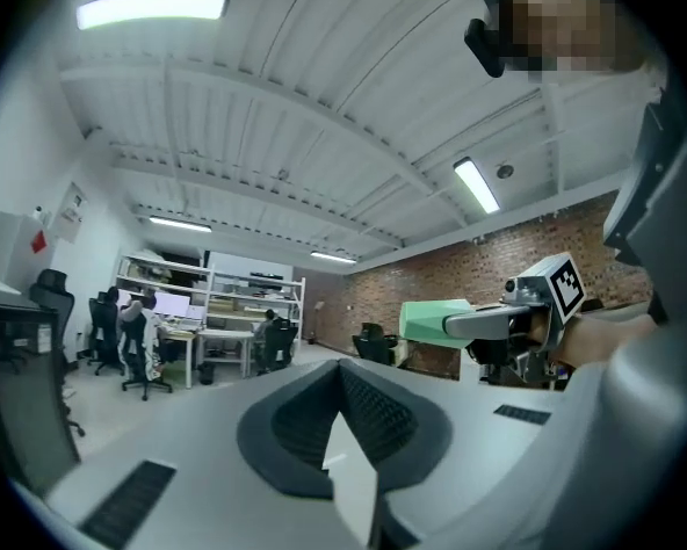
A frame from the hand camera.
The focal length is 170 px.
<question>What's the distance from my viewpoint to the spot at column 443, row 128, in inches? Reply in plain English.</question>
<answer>The estimated depth of the spot at column 443, row 128 from the camera is 82.9in.</answer>
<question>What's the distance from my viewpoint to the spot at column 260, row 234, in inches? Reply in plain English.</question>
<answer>The estimated depth of the spot at column 260, row 234 from the camera is 260.8in.</answer>
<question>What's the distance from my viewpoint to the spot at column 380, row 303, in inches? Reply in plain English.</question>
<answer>The estimated depth of the spot at column 380, row 303 from the camera is 293.7in.</answer>
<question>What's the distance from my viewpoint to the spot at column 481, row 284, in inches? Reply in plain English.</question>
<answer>The estimated depth of the spot at column 481, row 284 from the camera is 162.2in.</answer>
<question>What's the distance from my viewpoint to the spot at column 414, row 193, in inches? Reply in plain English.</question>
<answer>The estimated depth of the spot at column 414, row 193 from the camera is 155.4in.</answer>
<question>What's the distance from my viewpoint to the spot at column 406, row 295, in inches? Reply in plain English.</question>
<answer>The estimated depth of the spot at column 406, row 295 from the camera is 249.5in.</answer>
